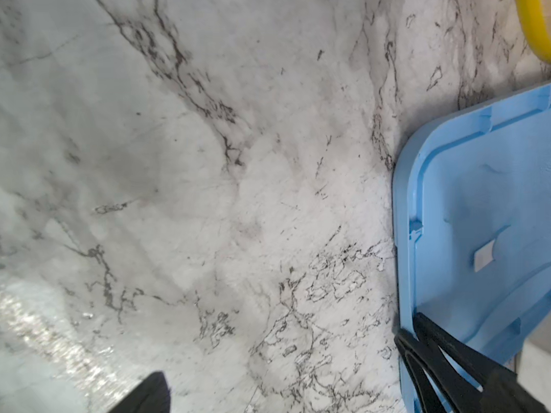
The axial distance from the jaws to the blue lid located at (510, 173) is 7.6 inches.
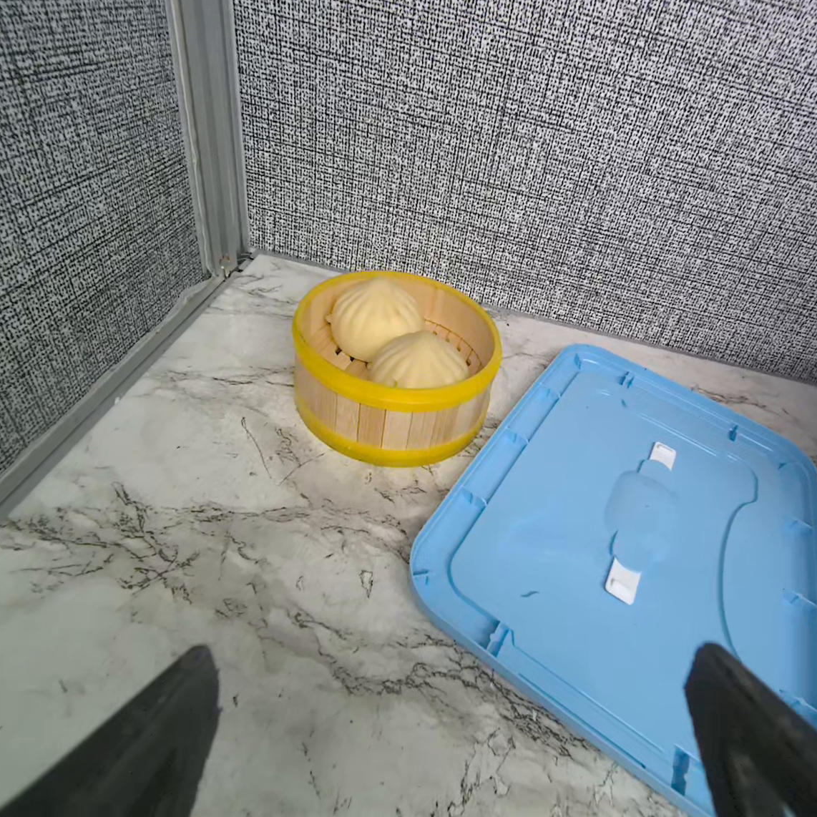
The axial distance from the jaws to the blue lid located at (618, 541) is 7.7 inches.
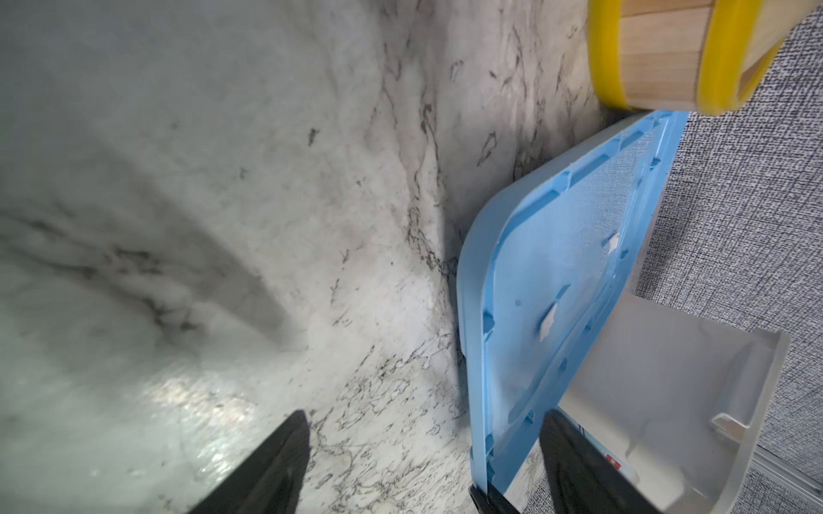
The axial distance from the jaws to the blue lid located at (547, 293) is 5.5 inches.
